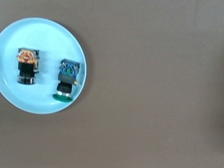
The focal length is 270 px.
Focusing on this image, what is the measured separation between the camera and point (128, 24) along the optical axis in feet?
1.656

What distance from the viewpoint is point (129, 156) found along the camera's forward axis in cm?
56.9

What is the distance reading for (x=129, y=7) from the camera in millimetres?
497

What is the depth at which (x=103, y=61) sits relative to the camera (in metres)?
0.522

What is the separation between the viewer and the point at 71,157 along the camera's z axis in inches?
22.48

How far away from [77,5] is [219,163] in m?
0.442

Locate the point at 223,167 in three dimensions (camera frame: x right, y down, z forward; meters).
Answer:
(0.244, 0.184, 0.574)

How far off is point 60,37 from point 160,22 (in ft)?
0.620

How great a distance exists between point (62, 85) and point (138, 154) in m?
0.222

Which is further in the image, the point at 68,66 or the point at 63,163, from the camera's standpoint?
the point at 63,163

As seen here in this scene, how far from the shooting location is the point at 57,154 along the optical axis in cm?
57.0

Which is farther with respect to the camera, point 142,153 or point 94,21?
point 142,153

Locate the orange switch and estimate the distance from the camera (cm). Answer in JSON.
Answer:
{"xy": [27, 65], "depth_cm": 49.7}

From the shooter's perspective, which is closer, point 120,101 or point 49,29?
point 49,29

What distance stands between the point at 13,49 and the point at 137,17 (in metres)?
0.244

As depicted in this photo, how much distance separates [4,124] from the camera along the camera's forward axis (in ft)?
1.818

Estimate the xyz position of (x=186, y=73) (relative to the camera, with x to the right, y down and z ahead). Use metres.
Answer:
(0.144, -0.021, 0.525)

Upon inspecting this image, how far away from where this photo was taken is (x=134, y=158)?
570 millimetres
